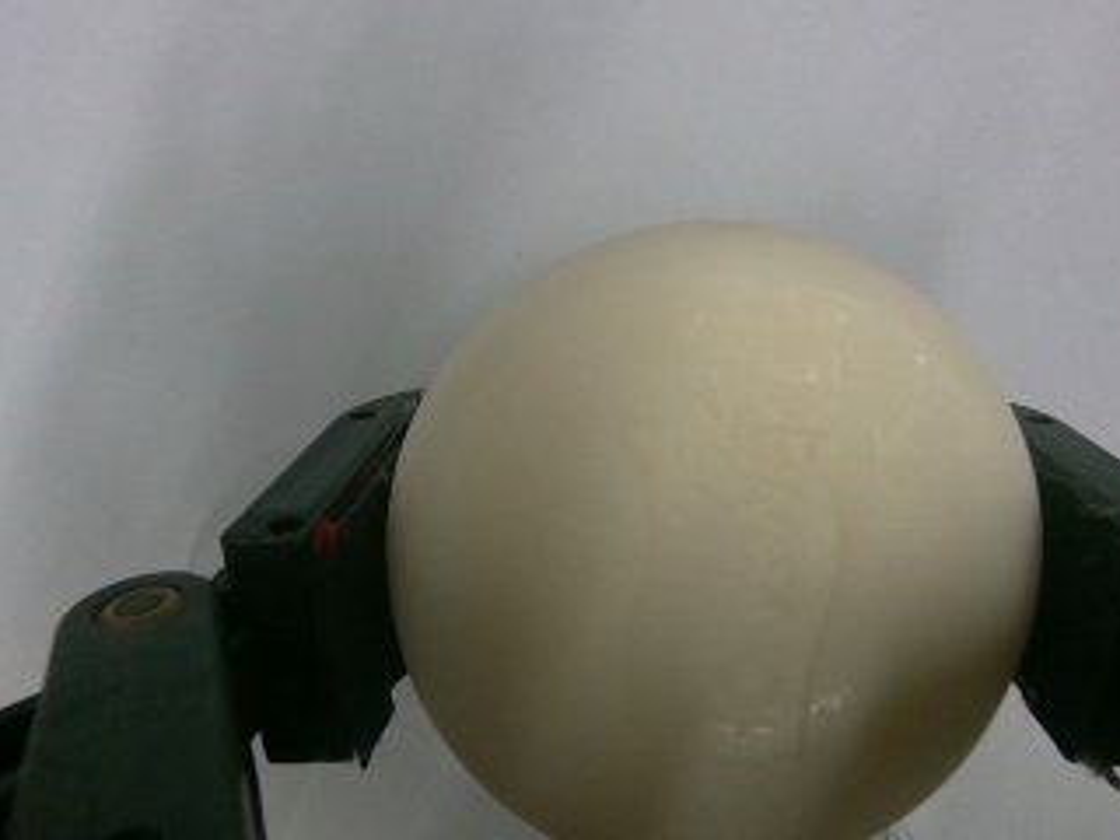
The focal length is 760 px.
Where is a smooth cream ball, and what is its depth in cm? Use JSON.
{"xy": [715, 530], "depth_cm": 6.9}
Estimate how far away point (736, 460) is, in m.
0.068
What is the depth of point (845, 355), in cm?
7.0
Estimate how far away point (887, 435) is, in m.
0.070
